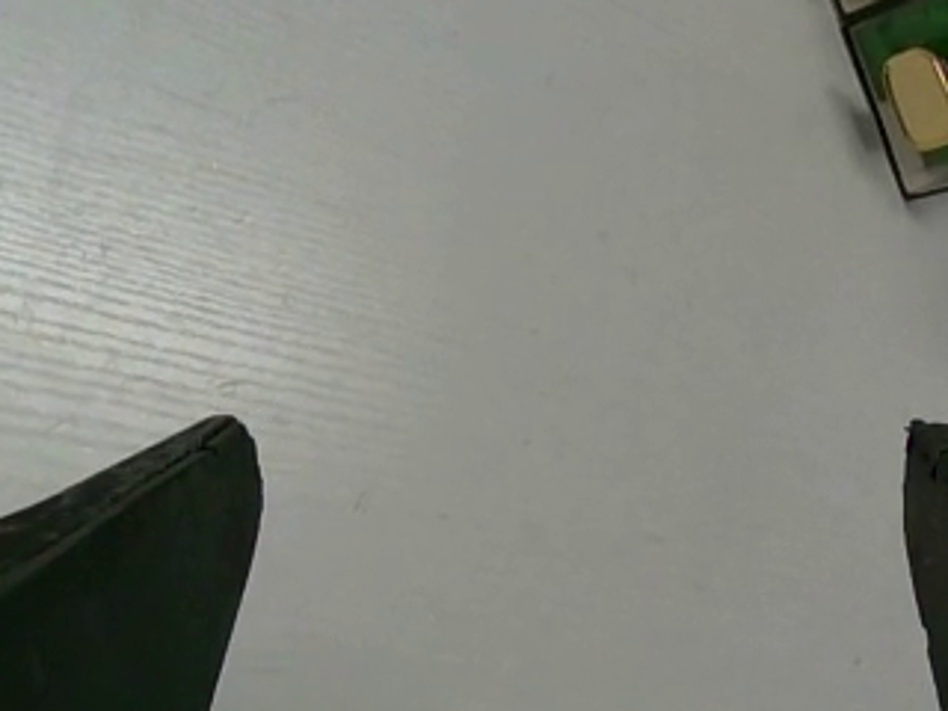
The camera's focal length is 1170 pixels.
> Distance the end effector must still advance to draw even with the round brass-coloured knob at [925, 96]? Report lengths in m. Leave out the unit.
0.266
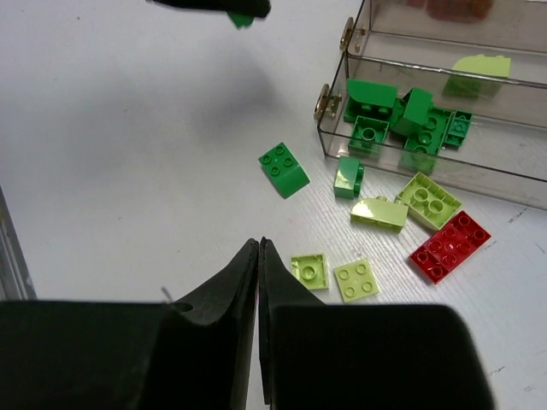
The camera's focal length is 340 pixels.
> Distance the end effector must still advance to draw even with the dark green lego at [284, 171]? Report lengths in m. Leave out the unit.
0.163
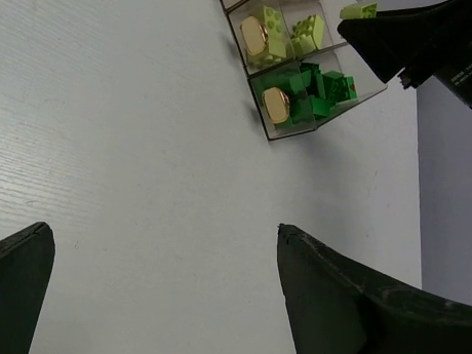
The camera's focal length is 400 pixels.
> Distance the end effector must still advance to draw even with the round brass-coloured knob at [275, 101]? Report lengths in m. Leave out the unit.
0.270
